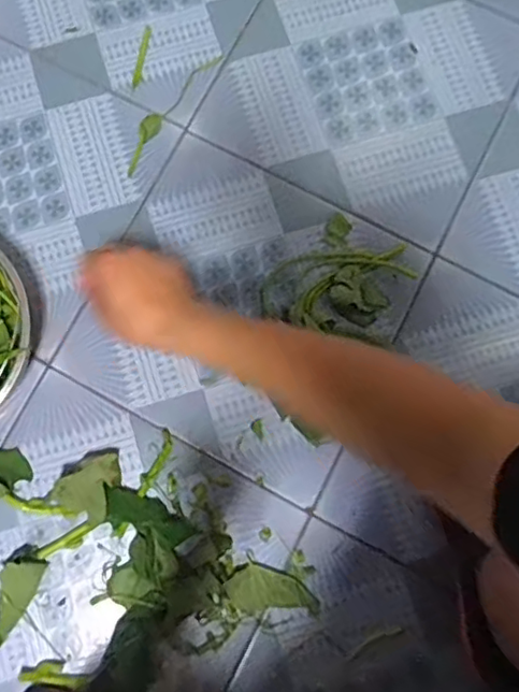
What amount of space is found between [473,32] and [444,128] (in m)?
0.127

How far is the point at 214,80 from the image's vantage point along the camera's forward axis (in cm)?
69.7

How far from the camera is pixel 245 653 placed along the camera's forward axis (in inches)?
24.39

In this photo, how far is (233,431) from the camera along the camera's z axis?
646mm

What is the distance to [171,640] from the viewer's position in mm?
602

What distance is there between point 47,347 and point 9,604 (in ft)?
0.820

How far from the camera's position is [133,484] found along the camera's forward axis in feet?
2.049

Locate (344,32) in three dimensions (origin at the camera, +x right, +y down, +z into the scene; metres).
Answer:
(0.091, -0.360, 0.727)

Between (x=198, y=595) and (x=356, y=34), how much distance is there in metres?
0.627

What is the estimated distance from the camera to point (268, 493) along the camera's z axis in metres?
0.645

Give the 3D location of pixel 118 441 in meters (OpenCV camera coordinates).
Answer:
(-0.147, 0.096, 0.631)

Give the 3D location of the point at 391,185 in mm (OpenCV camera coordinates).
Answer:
(135, -176, 707)

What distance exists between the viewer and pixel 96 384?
0.634m

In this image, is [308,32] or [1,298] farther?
[308,32]

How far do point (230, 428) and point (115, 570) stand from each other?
178 millimetres

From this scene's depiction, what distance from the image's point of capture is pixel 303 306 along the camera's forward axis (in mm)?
654

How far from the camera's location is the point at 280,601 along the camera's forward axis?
0.631m

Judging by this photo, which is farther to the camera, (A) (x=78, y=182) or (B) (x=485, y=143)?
(B) (x=485, y=143)

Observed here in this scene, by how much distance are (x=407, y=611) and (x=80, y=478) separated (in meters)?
0.337

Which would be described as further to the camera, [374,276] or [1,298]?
[374,276]

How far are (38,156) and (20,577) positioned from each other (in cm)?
43.7
